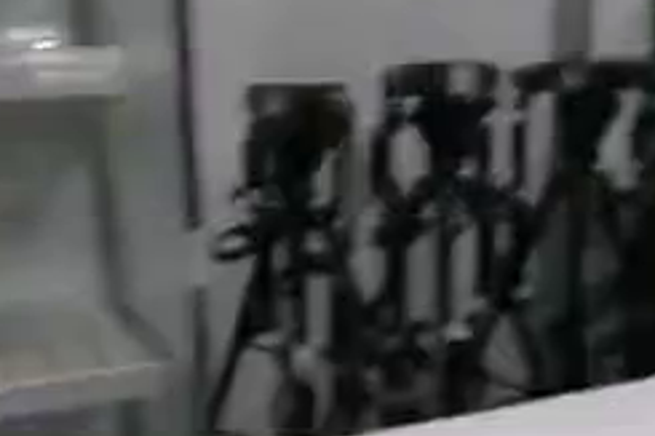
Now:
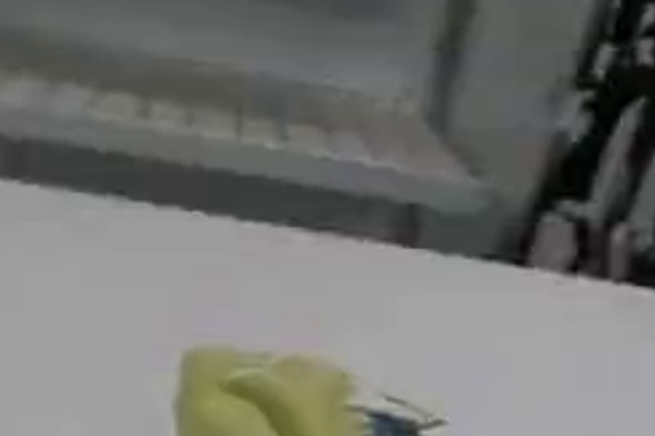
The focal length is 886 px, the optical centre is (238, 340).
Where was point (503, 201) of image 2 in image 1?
[180, 376]
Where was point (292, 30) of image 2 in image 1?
out of view
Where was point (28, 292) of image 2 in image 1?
out of view
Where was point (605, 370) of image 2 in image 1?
out of view
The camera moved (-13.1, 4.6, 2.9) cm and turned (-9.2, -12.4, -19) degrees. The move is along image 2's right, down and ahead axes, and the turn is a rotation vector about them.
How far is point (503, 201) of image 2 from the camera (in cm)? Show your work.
In image 1: (180, 376)
Lens distortion: small
Without the rotation = (180, 376) rotated by (9.2, 12.4, 19) degrees = (385, 246)
Shift in x = 385 − 503 = -118 px
Pixels from centre = 385 − 238 = 147 px
Depth = (focal length × move right − pixels from centre × move ahead) / shift = (886 × (-13.1) − 147 × 2.9) / (-118) = (-11606.6 − 426.3) / (-118) = -12032.9 / (-118) = 102.0 cm
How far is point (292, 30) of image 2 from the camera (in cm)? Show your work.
In image 1: out of view, so can't triangulate
Depth by eye ≈ 131.1 cm
